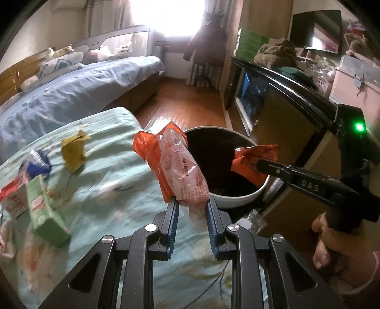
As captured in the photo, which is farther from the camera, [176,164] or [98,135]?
[98,135]

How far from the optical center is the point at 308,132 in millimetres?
279

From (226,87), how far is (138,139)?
154.7 cm

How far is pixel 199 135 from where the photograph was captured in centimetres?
34.0

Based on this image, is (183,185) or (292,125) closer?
(183,185)

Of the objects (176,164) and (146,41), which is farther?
(146,41)

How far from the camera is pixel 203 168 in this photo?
375mm

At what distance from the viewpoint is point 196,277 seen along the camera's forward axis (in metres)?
0.115

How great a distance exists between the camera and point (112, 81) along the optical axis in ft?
2.199

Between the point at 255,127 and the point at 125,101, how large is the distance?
891 millimetres

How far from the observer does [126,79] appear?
82.1cm

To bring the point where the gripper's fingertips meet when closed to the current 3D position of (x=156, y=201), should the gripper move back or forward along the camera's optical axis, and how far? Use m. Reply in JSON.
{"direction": "forward", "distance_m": 0.044}

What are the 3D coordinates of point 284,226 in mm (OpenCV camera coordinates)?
(372, 252, 467)

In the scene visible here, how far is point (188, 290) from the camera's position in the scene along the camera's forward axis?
104mm

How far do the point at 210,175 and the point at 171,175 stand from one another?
0.906ft

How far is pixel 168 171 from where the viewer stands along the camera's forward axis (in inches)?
4.77

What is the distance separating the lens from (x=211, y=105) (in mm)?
1613

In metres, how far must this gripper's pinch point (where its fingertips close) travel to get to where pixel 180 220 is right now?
0.045

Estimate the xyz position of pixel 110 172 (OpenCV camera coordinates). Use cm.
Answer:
(-11.9, 1.2, 19.2)

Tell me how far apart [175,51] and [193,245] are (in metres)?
2.565

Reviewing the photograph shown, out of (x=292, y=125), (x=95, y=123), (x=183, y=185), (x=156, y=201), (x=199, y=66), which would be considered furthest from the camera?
(x=199, y=66)

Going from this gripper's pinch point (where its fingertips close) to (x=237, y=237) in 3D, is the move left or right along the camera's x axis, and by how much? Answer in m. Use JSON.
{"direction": "right", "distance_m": 0.024}

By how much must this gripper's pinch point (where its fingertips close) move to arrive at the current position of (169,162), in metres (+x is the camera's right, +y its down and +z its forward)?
(-0.019, -0.036, -0.007)

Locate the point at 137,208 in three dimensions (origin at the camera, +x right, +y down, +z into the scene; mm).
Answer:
(-65, 53, 163)

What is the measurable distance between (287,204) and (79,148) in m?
0.540

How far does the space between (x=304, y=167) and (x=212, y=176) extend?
257 mm

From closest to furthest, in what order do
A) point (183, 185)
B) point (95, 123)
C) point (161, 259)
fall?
point (161, 259), point (183, 185), point (95, 123)
